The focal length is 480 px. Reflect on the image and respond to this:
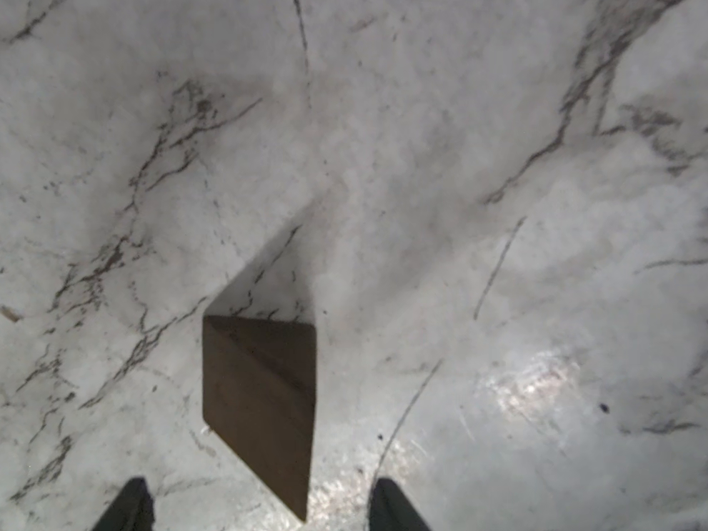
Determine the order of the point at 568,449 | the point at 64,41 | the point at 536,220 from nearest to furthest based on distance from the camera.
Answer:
the point at 64,41, the point at 536,220, the point at 568,449

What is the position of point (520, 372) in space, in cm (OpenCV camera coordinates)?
(3.7, 2.3, 12.5)

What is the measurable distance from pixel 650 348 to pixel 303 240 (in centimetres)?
8.2

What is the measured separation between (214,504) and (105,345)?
0.053 m

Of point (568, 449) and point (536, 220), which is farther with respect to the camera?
point (568, 449)

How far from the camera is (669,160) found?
110mm

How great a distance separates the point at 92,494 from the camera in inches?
5.09

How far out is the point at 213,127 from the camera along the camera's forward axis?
10.0 centimetres

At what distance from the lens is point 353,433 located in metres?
0.128

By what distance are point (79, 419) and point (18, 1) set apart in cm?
9.8

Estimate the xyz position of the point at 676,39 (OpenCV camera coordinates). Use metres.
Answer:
(0.060, -0.041, 0.103)

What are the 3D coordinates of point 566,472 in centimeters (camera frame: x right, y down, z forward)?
(5.1, 4.8, 13.5)

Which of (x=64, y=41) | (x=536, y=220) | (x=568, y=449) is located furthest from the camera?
(x=568, y=449)

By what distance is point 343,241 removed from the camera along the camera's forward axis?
11.0cm

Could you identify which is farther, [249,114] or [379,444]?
[379,444]

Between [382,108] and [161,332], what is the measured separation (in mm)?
73

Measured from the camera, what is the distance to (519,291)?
0.386 ft

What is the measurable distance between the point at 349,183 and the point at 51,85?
6.9cm

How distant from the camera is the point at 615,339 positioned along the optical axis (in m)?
0.123

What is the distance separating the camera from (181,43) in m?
0.093

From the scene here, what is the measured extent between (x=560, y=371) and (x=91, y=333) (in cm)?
11.5

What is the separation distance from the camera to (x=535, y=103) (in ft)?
0.342

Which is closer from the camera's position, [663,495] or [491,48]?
[491,48]
